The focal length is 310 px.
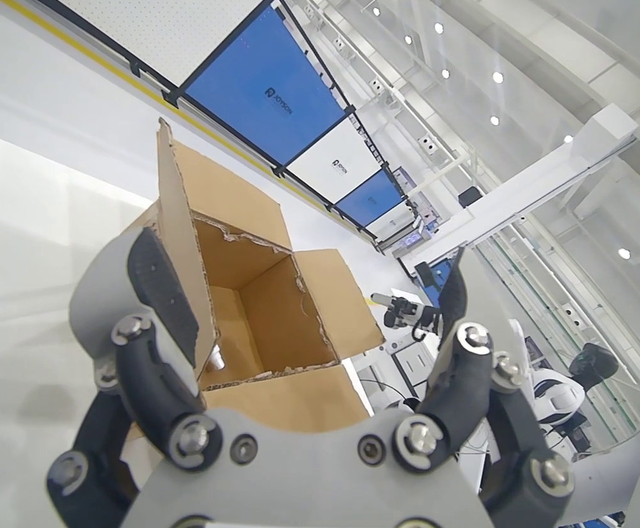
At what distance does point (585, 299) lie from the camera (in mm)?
5534

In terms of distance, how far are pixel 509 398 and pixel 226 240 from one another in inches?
18.19

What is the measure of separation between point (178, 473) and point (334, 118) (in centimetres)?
337.6

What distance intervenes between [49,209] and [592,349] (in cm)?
234.5

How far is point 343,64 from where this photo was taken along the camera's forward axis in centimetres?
596.3

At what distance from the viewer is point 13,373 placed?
0.288m

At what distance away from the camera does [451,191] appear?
629.0 centimetres

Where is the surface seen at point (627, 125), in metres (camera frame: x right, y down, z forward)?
(4.135, -1.834, 3.764)

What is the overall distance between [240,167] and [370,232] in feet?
10.718

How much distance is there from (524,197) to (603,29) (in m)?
2.622

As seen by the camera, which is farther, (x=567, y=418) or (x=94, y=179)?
(x=567, y=418)

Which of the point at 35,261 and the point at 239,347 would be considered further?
the point at 239,347

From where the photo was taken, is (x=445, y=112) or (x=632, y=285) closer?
(x=632, y=285)

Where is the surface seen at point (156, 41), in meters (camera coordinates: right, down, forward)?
(-1.120, -1.519, 1.841)

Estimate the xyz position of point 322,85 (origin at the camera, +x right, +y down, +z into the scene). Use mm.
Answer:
(30, -1642, 2641)

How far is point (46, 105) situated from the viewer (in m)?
1.250

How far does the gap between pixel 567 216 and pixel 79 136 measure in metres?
7.444

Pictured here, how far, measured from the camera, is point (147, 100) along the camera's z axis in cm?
197.4

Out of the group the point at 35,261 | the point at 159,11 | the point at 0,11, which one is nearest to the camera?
the point at 35,261

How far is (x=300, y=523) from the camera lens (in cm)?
5.2

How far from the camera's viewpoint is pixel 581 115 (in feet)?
15.155

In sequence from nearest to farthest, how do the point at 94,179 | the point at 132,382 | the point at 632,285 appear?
the point at 132,382 < the point at 94,179 < the point at 632,285

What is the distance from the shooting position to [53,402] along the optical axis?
30.6 centimetres
